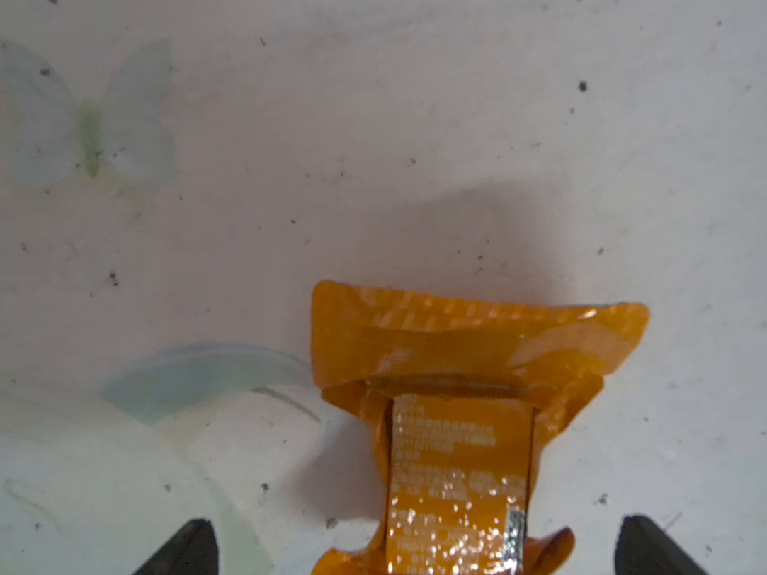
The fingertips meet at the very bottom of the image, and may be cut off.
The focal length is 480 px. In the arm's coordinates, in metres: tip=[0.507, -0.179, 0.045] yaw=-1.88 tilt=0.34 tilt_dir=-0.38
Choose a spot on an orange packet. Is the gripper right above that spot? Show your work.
Orange packet: at (459, 455)
Spot straight below the gripper: (422, 521)
Gap right in the picture ≈ 0.007 m
Gap up in the picture ≈ 0.014 m
Picture right, in the arm's axes = (cos(yaw), sin(yaw)) = (cos(-1.88), sin(-1.88)) = (-0.304, -0.953)
Picture up, in the arm's axes = (-sin(yaw), cos(yaw)) = (0.953, -0.304)
Move = gap right * picture right + gap up * picture up = 0.007 * (-0.304, -0.953) + 0.014 * (0.953, -0.304) = (0.011, -0.011) m
Target = tip + move = (0.507, -0.179) + (0.011, -0.011) = (0.518, -0.190) m
Length of the move = sqrt(0.011^2 + (-0.011)^2) = 0.016 m
Lined up (within 0.02 m)? 0.016 < 0.02, so yes
